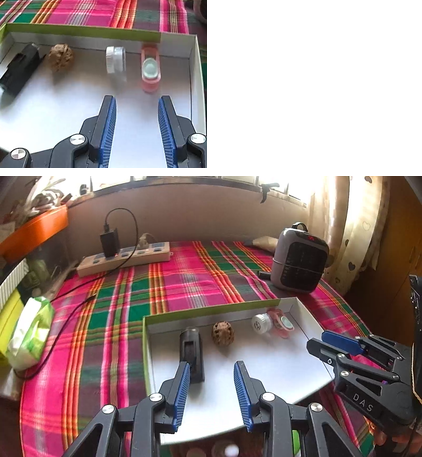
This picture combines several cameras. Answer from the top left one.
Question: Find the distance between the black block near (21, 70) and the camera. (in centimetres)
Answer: Around 20.4 centimetres.

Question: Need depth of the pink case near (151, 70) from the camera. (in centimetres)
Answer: Estimated at 18.0 centimetres.

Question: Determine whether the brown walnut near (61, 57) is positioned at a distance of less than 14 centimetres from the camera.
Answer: No.

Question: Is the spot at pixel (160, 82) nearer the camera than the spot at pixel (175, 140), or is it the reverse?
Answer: The spot at pixel (175, 140), it seems.

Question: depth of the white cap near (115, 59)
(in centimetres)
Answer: 19.0 centimetres.

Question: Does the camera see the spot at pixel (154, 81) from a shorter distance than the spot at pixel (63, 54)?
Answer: Yes.

